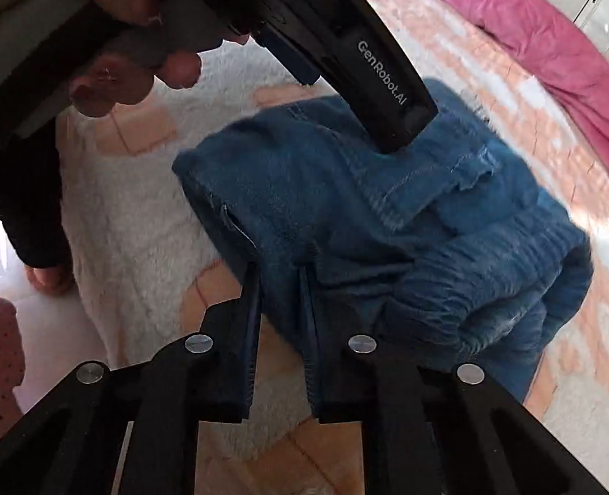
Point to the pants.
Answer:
(335, 194)

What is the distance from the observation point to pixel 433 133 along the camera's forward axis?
16.4 cm

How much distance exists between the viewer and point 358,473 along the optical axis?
0.124 metres

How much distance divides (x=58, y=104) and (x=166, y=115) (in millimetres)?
86

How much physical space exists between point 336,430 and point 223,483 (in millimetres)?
59

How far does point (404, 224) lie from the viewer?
13.6cm

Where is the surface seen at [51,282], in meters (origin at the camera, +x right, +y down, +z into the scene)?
(-0.401, 0.073, 0.459)

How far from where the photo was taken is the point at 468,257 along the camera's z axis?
0.403ft

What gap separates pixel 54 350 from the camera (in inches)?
17.72

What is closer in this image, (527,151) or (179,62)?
(179,62)

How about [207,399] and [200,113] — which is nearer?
[207,399]

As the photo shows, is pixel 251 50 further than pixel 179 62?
Yes

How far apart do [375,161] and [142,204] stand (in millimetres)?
108

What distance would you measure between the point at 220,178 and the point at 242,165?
0.45 inches

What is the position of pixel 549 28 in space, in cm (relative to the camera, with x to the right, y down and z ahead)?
(62.6, -49.8, 58.4)

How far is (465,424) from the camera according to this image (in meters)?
0.060

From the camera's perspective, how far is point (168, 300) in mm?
141

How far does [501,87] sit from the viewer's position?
16.44 inches
